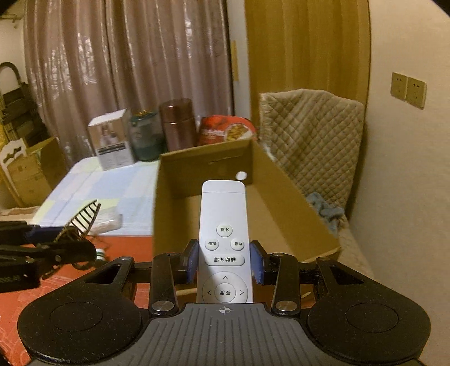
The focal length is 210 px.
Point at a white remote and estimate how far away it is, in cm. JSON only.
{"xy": [224, 277], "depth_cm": 12.4}
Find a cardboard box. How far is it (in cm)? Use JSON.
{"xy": [108, 130], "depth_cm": 60.8}
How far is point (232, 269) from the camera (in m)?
0.129
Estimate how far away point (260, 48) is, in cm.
57.0
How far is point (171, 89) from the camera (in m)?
1.361
